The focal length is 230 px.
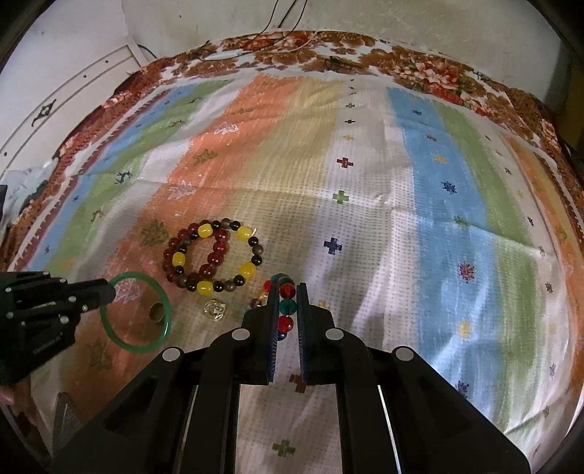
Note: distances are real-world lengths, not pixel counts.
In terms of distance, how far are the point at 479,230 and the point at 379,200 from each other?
135 millimetres

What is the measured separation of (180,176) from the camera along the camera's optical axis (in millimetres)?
269

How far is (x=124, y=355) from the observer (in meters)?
0.146

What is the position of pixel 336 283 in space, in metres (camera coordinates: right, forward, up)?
(0.037, 0.180, -0.036)

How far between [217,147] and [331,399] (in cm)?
32.8

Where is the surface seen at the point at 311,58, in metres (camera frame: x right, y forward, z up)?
(0.063, 0.518, 0.550)

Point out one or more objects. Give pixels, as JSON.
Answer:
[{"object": "multicoloured bead bracelet", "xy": [287, 290]}, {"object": "bangle", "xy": [166, 328]}]

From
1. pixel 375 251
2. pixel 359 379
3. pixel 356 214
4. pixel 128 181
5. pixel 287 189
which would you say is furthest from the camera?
pixel 128 181

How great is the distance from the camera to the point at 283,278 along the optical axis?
12.7 centimetres

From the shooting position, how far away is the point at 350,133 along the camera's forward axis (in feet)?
0.955

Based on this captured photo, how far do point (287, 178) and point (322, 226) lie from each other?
0.074 meters

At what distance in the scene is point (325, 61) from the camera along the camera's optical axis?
1.638ft

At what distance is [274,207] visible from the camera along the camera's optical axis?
22.6 centimetres

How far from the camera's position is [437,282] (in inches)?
6.68

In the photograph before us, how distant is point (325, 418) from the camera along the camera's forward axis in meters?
0.120

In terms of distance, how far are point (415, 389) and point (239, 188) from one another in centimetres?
24.3

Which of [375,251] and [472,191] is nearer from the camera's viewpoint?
[375,251]

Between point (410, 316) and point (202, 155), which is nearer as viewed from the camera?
point (410, 316)
